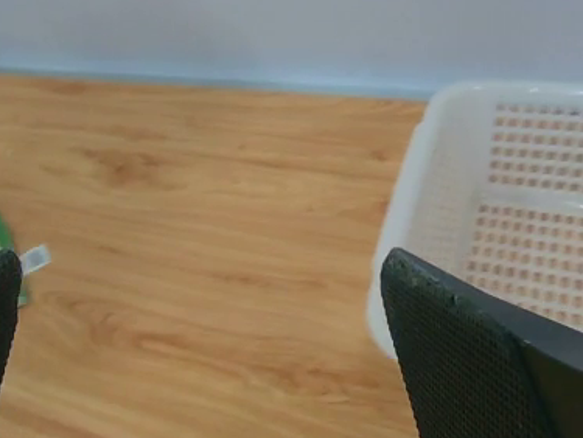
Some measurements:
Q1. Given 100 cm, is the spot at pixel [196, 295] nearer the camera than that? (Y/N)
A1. Y.

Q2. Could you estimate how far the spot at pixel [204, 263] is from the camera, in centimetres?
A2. 56.4 cm.

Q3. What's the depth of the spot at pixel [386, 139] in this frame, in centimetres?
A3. 63.4 cm.

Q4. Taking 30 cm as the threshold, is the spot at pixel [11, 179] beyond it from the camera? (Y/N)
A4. Y.

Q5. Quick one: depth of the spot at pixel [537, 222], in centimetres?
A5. 53.4 cm.

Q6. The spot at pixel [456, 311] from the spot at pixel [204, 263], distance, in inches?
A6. 18.3 in.

